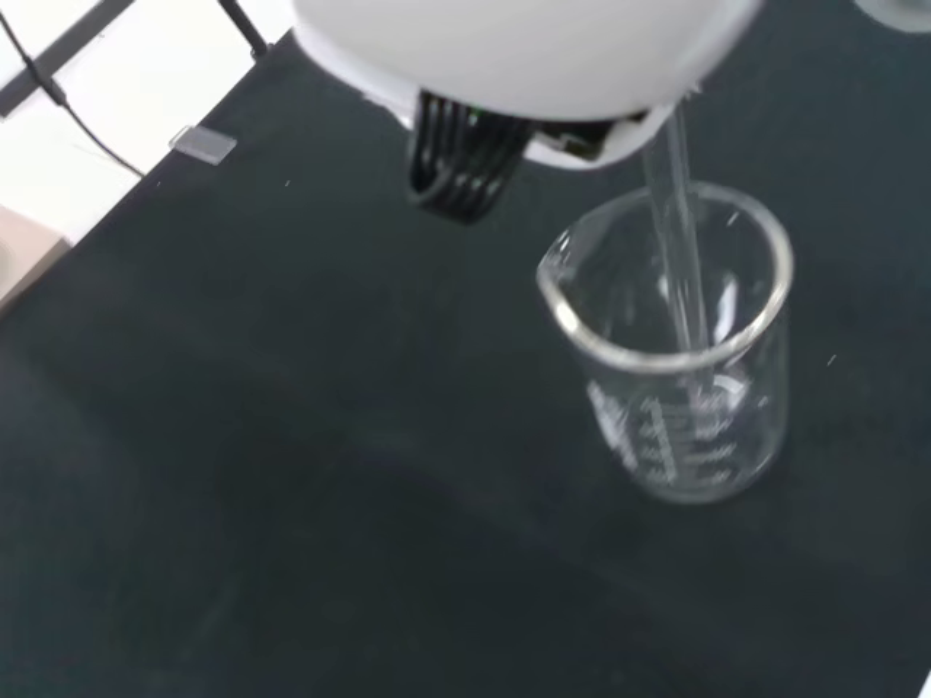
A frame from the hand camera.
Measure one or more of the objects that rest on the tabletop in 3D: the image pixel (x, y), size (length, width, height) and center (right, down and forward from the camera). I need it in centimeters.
clear glass beaker: [701, 426]; [6.8, 6.7, 10.0]; [7.1, 0.4, 29.8] cm

